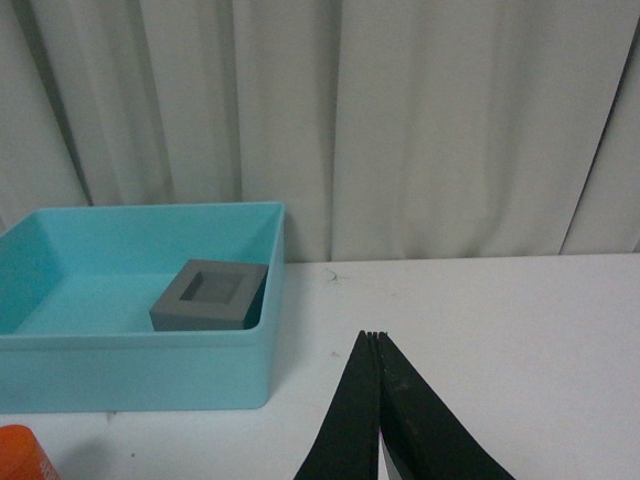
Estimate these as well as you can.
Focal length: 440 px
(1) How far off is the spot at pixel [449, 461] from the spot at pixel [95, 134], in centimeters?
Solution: about 55.9 centimeters
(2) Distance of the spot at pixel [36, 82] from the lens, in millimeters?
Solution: about 476 millimeters
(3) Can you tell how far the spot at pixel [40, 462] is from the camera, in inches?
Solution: about 11.3 inches
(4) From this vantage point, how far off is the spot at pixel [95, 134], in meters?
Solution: about 0.517 meters
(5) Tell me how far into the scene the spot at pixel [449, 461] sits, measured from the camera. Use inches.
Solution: about 2.5 inches
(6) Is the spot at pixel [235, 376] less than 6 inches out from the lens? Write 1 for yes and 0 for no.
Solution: 0
